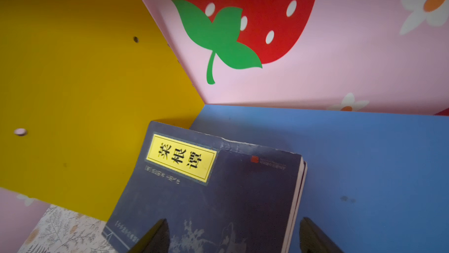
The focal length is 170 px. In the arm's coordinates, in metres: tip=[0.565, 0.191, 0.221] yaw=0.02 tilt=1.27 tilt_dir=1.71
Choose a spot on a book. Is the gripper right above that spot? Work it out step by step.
Book: pixel (224, 188)
Going straight down, the gripper lands at: (250, 245)
Gap right in the picture ≈ -0.018 m
Gap up in the picture ≈ 0.041 m
Picture right, in the arm's axes = (cos(yaw), sin(yaw)) = (cos(0.02), sin(0.02)) = (1.000, 0.020)
Picture up, in the arm's axes = (-sin(yaw), cos(yaw)) = (-0.020, 1.000)
Move = gap right · picture right + gap up · picture up = -0.018 · (1.000, 0.020) + 0.041 · (-0.020, 1.000) = (-0.019, 0.041) m
Target = tip + move = (0.565, 0.191) + (-0.019, 0.041) = (0.546, 0.232) m
Length of the move = √((-0.019)² + 0.041²) = 0.045 m
Lined up (within 0.02 m)? 0.045 ≥ 0.02, so no
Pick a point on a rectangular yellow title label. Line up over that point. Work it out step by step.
Rectangular yellow title label: pixel (189, 159)
Going straight down, the gripper lands at: (250, 245)
Gap right in the picture ≈ -0.054 m
Gap up in the picture ≈ 0.073 m
Picture right, in the arm's axes = (cos(yaw), sin(yaw)) = (cos(0.02), sin(0.02)) = (1.000, 0.020)
Picture up, in the arm's axes = (-sin(yaw), cos(yaw)) = (-0.020, 1.000)
Move = gap right · picture right + gap up · picture up = -0.054 · (1.000, 0.020) + 0.073 · (-0.020, 1.000) = (-0.055, 0.072) m
Target = tip + move = (0.565, 0.191) + (-0.055, 0.072) = (0.510, 0.263) m
Length of the move = √((-0.055)² + 0.072²) = 0.091 m
Lined up to begin with (within 0.02 m)? 0.091 ≥ 0.02, so no
